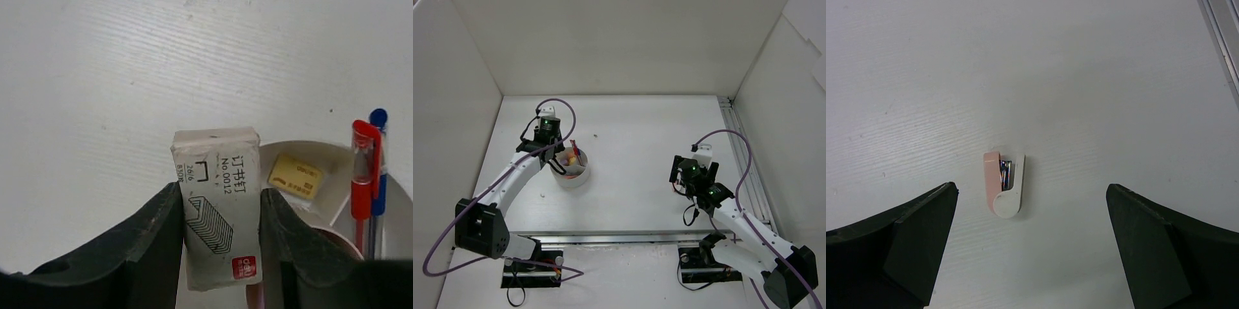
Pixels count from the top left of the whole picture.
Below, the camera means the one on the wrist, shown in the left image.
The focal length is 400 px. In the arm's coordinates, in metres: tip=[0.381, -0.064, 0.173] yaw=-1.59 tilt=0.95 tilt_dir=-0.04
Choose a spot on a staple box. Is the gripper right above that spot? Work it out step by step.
Staple box: at (215, 168)
Going straight down, the gripper lands at: (221, 194)
Gap right in the image ≈ -0.002 m
Gap up in the image ≈ 0.010 m
Image right, in the arm's axes = (cos(yaw), sin(yaw)) = (cos(-1.59), sin(-1.59)) = (-0.019, -1.000)
Image up, in the arm's axes = (-sin(yaw), cos(yaw)) = (1.000, -0.019)
Move = gap right × image right + gap up × image up = -0.002 × (-0.019, -1.000) + 0.010 × (1.000, -0.019) = (0.010, 0.002) m
New position = tip + move = (0.381, -0.064) + (0.010, 0.002) = (0.391, -0.062) m
Distance to move = √(0.010² + 0.002²) = 0.010 m
Lined up (within 0.02 m)? 0.010 < 0.02, so yes
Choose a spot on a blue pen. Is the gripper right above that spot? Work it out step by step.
Blue pen: at (380, 200)
Going straight down, the gripper lands at: (221, 194)
Gap right in the image ≈ 0.080 m
Gap up in the image ≈ -0.005 m
Image right, in the arm's axes = (cos(yaw), sin(yaw)) = (cos(-1.59), sin(-1.59)) = (-0.019, -1.000)
Image up, in the arm's axes = (-sin(yaw), cos(yaw)) = (1.000, -0.019)
Move = gap right × image right + gap up × image up = 0.080 × (-0.019, -1.000) + (-0.005) × (1.000, -0.019) = (-0.007, -0.080) m
New position = tip + move = (0.381, -0.064) + (-0.007, -0.080) = (0.374, -0.144) m
Distance to move = √((-0.007)² + (-0.080)²) = 0.080 m
Lined up (within 0.02 m)? 0.080 ≥ 0.02, so no
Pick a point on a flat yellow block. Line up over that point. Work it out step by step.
Flat yellow block: at (295, 176)
Going straight down, the gripper lands at: (221, 194)
Gap right in the image ≈ 0.051 m
Gap up in the image ≈ 0.007 m
Image right, in the arm's axes = (cos(yaw), sin(yaw)) = (cos(-1.59), sin(-1.59)) = (-0.019, -1.000)
Image up, in the arm's axes = (-sin(yaw), cos(yaw)) = (1.000, -0.019)
Move = gap right × image right + gap up × image up = 0.051 × (-0.019, -1.000) + 0.007 × (1.000, -0.019) = (0.006, -0.051) m
New position = tip + move = (0.381, -0.064) + (0.006, -0.051) = (0.387, -0.115) m
Distance to move = √(0.006² + (-0.051)²) = 0.051 m
Lined up already (within 0.02 m)? 0.051 ≥ 0.02, so no
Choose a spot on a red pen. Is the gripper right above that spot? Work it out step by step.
Red pen: at (362, 178)
Going straight down, the gripper lands at: (221, 194)
Gap right in the image ≈ 0.067 m
Gap up in the image ≈ 0.006 m
Image right, in the arm's axes = (cos(yaw), sin(yaw)) = (cos(-1.59), sin(-1.59)) = (-0.019, -1.000)
Image up, in the arm's axes = (-sin(yaw), cos(yaw)) = (1.000, -0.019)
Move = gap right × image right + gap up × image up = 0.067 × (-0.019, -1.000) + 0.006 × (1.000, -0.019) = (0.005, -0.067) m
New position = tip + move = (0.381, -0.064) + (0.005, -0.067) = (0.386, -0.131) m
Distance to move = √(0.005² + (-0.067)²) = 0.067 m
Lined up (within 0.02 m)? 0.067 ≥ 0.02, so no
